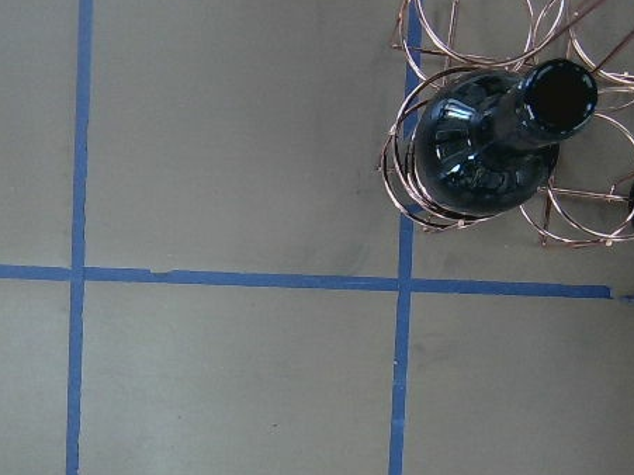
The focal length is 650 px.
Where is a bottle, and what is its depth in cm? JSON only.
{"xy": [489, 131], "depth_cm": 28.6}
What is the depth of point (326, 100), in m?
0.48
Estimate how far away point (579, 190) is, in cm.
48.3
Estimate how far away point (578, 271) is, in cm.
48.6
